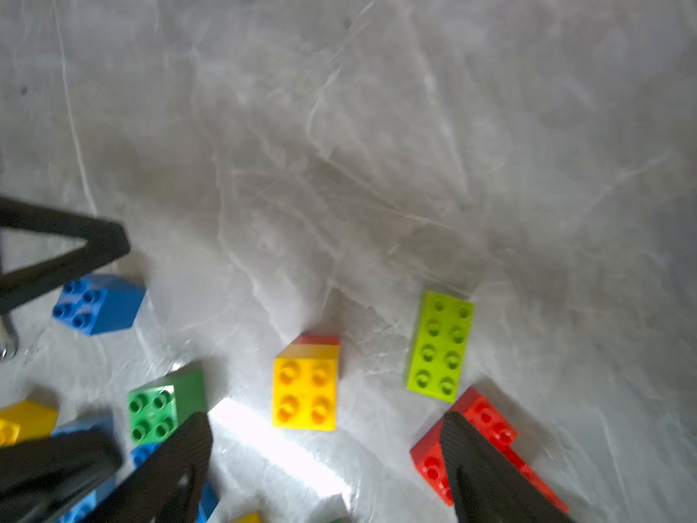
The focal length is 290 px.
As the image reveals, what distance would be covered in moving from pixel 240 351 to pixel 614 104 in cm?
33.4

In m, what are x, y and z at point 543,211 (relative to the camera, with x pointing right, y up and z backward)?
(0.144, 0.035, -0.232)

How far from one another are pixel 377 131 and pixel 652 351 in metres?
0.245

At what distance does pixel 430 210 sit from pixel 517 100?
10.5cm

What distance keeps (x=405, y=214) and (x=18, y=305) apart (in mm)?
225

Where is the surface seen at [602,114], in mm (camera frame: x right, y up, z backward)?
(191, 104, -238)

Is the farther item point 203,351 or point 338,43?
point 338,43

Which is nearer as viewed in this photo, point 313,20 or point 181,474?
point 181,474

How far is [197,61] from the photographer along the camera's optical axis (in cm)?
24.1

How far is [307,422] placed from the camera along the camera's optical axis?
14.3 cm

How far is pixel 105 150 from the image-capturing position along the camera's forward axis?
0.769 feet

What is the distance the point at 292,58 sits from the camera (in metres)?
0.241

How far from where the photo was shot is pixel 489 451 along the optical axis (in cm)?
7.9

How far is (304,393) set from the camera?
0.145 meters

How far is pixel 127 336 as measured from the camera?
0.222 meters

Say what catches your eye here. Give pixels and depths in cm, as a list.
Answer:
- table [361, 135]: 23.6 cm

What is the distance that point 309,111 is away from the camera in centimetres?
23.7

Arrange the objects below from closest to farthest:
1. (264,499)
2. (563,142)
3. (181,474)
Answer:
(181,474), (264,499), (563,142)
